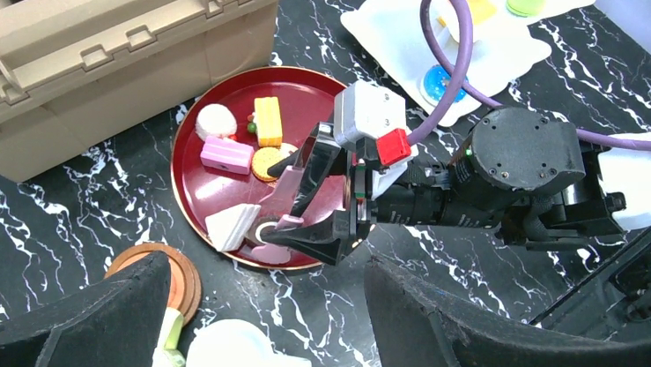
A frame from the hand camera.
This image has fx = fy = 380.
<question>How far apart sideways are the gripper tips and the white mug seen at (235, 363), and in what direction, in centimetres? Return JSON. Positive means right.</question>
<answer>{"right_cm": -3.4}</answer>
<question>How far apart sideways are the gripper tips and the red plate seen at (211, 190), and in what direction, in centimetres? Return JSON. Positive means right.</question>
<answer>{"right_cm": -8.0}</answer>
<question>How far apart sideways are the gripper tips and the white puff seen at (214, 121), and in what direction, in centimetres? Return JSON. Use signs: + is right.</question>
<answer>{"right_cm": -7.7}</answer>
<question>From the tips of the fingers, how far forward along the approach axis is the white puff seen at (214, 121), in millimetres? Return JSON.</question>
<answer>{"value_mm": 354}</answer>
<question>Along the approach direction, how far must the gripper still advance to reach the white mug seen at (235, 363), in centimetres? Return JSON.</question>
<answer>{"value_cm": 4.6}</answer>
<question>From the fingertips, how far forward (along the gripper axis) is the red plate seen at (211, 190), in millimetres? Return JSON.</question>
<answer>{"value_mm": 279}</answer>
